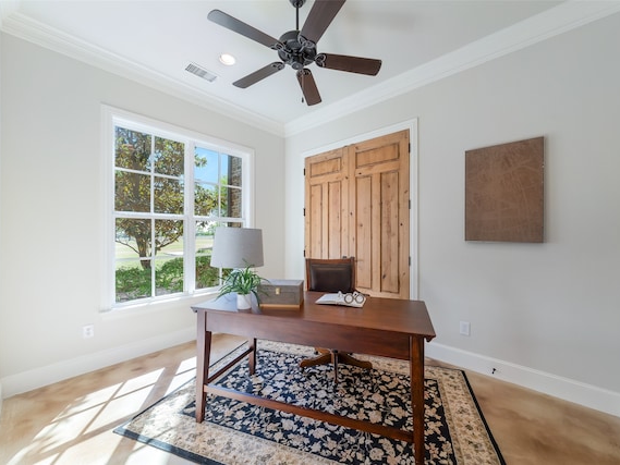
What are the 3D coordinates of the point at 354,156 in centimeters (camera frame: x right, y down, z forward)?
(56, -93, 323)

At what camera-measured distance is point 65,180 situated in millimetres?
2332

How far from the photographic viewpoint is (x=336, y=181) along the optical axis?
344cm

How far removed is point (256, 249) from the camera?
1895 mm

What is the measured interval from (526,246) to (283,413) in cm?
223

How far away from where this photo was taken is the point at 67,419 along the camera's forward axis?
1.80 meters

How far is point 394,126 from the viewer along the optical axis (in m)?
2.85

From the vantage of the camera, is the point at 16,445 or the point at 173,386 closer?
the point at 16,445

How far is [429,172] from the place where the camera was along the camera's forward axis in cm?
260

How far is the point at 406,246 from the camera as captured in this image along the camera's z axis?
2.75m

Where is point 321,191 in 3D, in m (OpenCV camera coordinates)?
(0.17, -0.56, 3.61)

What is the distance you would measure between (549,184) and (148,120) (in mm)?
3658

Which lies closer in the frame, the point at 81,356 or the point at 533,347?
the point at 533,347

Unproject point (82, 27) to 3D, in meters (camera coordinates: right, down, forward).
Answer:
(-1.82, -1.64, 2.21)

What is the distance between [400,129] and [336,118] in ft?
3.15

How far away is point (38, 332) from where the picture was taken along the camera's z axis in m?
2.21

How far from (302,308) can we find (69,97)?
2.66 meters

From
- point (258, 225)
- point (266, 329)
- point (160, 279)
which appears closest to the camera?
point (266, 329)

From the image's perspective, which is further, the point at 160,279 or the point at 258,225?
the point at 258,225

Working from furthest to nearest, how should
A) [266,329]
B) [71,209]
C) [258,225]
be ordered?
1. [258,225]
2. [71,209]
3. [266,329]

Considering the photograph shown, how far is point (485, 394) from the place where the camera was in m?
1.95

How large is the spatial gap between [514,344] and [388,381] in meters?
1.08

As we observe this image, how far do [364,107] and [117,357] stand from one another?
365 cm
